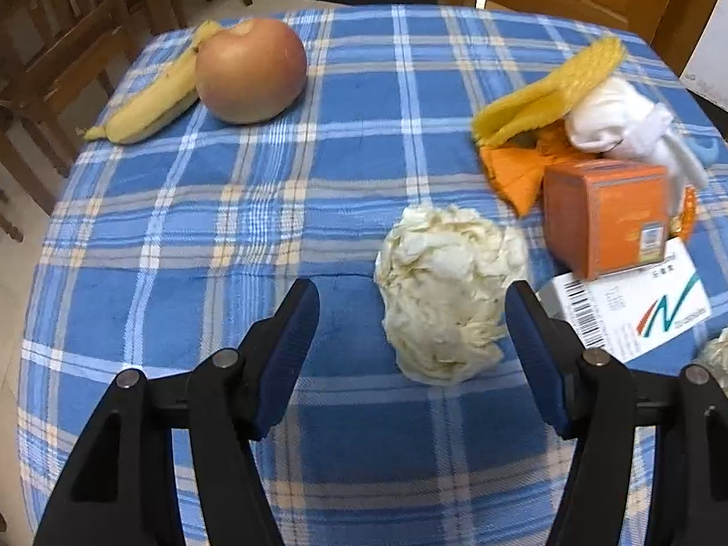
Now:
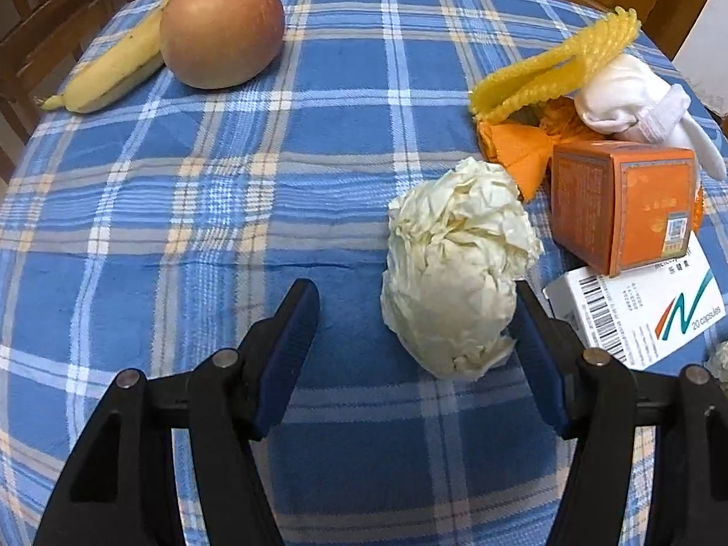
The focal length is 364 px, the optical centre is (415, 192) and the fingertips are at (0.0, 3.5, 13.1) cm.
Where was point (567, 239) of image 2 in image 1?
[556, 248]
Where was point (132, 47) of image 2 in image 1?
[169, 85]
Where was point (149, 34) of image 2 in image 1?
[184, 72]
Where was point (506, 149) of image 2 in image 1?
[504, 170]
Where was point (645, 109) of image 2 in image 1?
[628, 129]
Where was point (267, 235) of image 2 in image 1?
[299, 251]
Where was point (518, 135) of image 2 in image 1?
[515, 158]
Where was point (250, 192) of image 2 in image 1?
[284, 214]
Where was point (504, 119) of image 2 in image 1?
[502, 144]
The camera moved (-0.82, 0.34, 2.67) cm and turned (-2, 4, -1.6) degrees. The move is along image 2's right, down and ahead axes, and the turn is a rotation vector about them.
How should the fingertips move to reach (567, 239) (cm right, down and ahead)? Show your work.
In image 1: (556, 248)
Lens distortion: small
With the camera's turn undone = (556, 248) rotated by (2, -4, 1.6) degrees = (526, 237)
Shift in x = 526 - 567 = -41 px
Pixels from centre = 526 - 415 = 111 px
Depth = (focal length * move right - pixels from centre * move ahead) / shift = (364 * (-0.82) - 111 * 2.67) / (-41) = (-298.48 - 296.37) / (-41) = -594.85 / (-41) = 14.5 cm
Right of the camera ~ 6.5 cm
Down from the camera ~ 2.0 cm
From the fingertips = (right, down, depth) - fingertips = (6.5, 2.0, 14.5) - (0.0, 3.5, 13.1) = (6.5, -1.5, 1.4) cm
Between the fingers? no
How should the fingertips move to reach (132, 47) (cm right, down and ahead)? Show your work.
In image 1: (169, 85)
Lens distortion: too large to triangulate
Depth by eye ~ 15.7 cm
Right of the camera ~ -17.2 cm
Down from the camera ~ -8.7 cm
From the fingertips = (right, down, depth) - fingertips = (-17.2, -8.7, 15.7) - (0.0, 3.5, 13.1) = (-17.2, -12.2, 2.6) cm
Between the fingers? no
